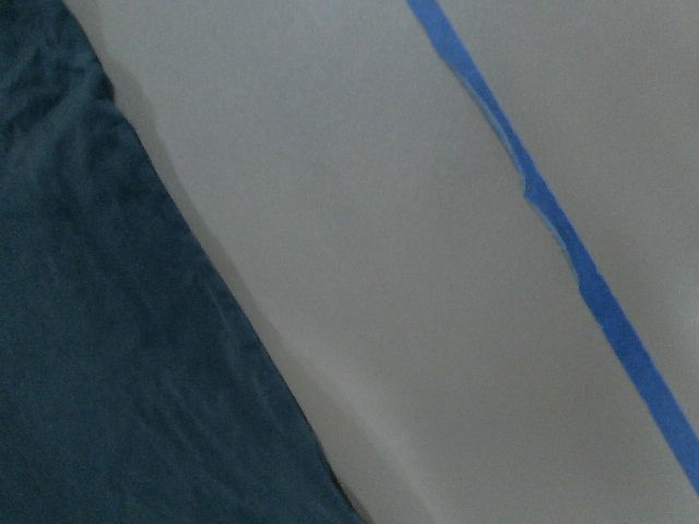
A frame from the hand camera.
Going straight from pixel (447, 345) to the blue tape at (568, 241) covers 6.0 cm.
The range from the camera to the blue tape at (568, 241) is 19.0 cm.
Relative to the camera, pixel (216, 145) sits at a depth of 21.8 cm.
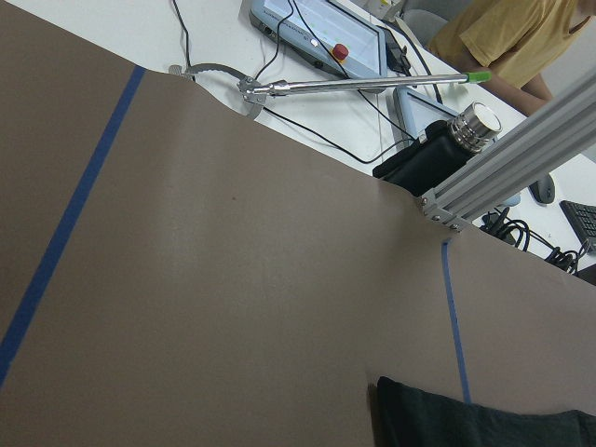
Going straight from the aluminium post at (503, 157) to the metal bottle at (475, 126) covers 6.2 cm.
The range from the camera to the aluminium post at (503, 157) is 46.6 cm.
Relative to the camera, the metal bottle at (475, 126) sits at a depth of 50.8 cm.
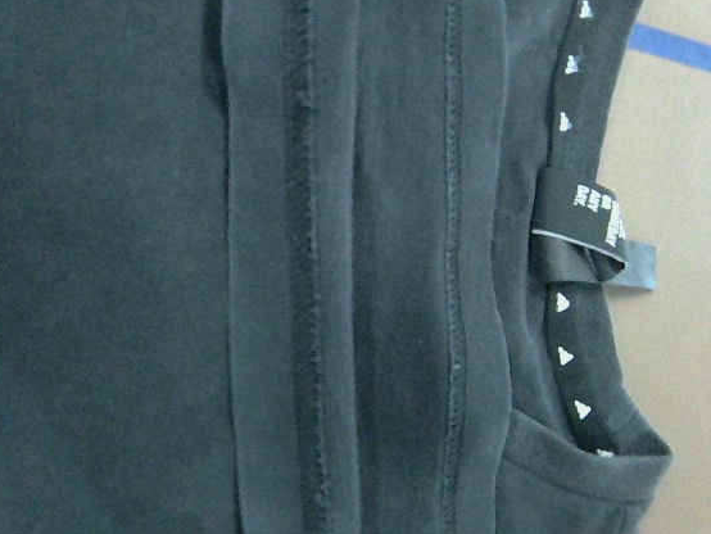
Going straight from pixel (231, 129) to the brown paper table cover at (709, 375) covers 20.1 cm.
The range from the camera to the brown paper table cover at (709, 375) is 22.8 cm.
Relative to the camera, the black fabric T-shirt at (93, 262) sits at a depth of 13.7 cm.
